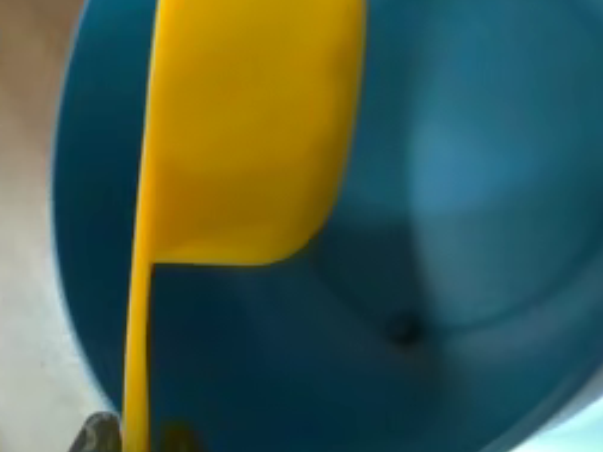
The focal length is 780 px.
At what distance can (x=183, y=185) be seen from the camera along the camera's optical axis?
0.108 m

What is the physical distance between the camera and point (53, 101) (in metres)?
0.426

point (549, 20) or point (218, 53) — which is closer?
point (218, 53)

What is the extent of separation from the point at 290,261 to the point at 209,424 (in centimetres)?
6.6

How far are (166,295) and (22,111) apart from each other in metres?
0.280

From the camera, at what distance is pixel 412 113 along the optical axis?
8.61 inches

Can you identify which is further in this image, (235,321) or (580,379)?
(235,321)

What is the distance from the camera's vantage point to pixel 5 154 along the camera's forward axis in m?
0.456

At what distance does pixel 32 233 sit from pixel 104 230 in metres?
0.221

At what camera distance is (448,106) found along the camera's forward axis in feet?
0.696

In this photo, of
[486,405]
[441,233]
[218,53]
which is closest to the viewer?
[218,53]

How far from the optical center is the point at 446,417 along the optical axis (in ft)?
0.614

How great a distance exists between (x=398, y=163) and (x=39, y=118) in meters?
0.281

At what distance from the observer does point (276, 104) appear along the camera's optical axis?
0.112m

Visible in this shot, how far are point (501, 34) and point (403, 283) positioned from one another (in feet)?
0.223

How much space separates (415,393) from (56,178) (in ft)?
0.367

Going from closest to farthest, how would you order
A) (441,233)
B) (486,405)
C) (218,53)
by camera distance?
(218,53), (486,405), (441,233)

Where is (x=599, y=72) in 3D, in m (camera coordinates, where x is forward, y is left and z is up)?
(0.186, -0.065, 0.034)

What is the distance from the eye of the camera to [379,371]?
208mm

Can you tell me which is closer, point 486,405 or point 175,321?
point 486,405

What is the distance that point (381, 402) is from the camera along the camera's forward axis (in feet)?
0.656

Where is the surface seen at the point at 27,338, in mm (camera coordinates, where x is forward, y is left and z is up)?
(405, 148, -61)

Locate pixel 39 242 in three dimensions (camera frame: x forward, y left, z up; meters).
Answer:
(0.413, 0.144, -0.010)
